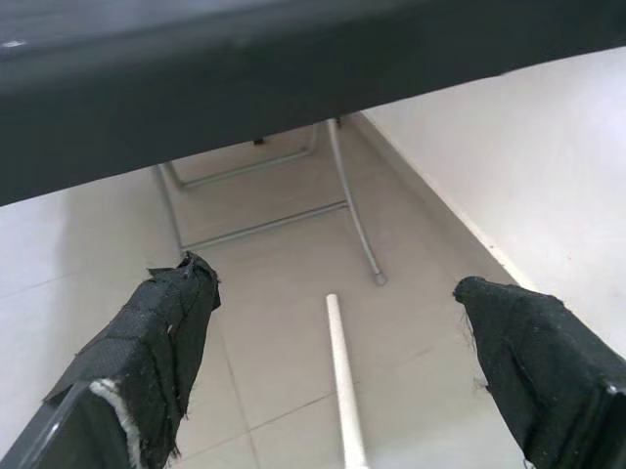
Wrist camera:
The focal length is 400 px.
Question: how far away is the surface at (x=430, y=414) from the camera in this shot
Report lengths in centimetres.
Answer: 79.4 cm

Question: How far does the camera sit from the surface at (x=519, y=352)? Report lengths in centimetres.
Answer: 7.6 cm

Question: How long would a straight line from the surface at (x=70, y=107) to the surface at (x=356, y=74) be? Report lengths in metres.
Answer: 0.222 m

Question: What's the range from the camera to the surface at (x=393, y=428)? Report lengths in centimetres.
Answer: 78.7 cm

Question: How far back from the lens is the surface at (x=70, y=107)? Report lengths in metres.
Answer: 0.288 m

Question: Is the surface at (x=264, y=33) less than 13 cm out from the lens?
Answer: no

